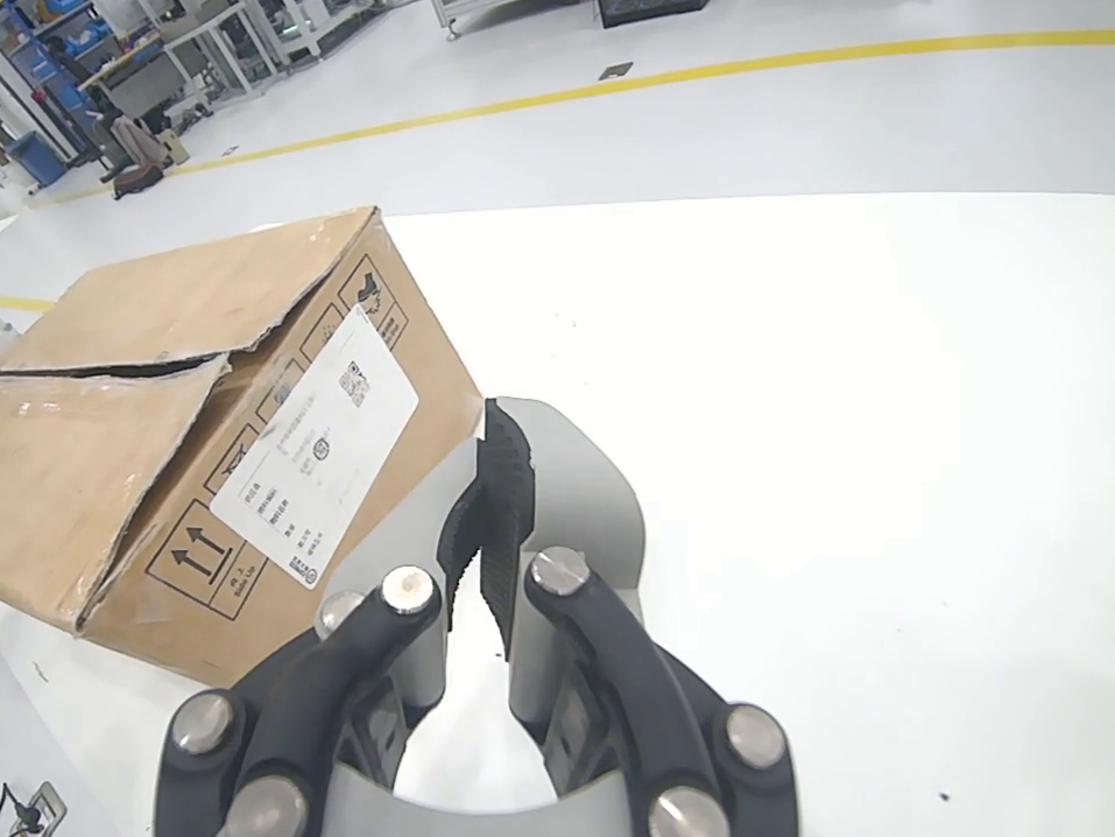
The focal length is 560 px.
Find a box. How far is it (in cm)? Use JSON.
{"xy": [69, 483], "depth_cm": 23.9}
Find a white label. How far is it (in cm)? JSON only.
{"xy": [296, 491], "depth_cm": 26.6}
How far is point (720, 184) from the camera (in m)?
1.515
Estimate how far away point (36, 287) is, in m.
3.454
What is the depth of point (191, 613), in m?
0.223
